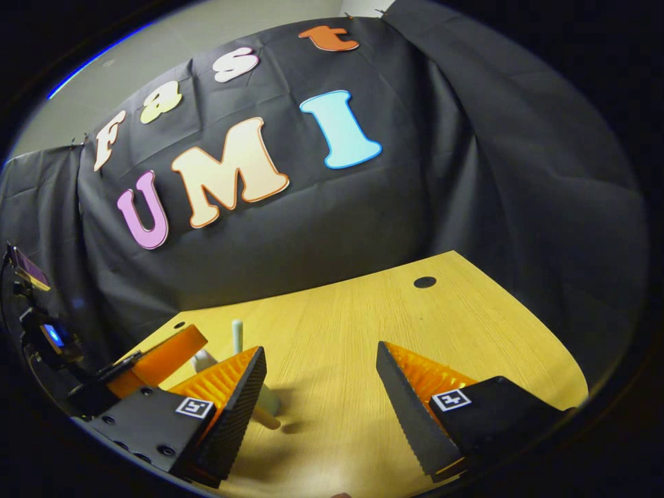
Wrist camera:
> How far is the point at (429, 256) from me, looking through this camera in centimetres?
67.6 cm
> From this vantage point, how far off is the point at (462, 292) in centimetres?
38.8 cm
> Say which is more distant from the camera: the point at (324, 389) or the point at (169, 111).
The point at (169, 111)
